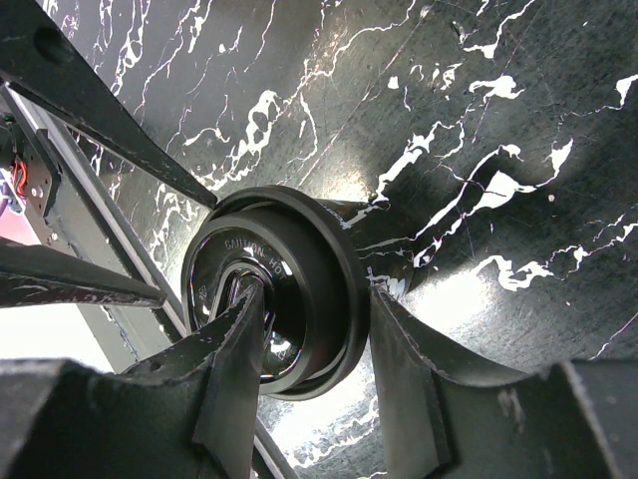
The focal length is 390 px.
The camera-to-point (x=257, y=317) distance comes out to 11.8 cm.
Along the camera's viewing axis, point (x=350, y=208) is 20.5 cm out.
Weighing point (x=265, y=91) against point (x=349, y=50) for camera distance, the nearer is point (x=349, y=50).
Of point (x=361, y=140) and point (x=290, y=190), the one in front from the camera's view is point (x=290, y=190).
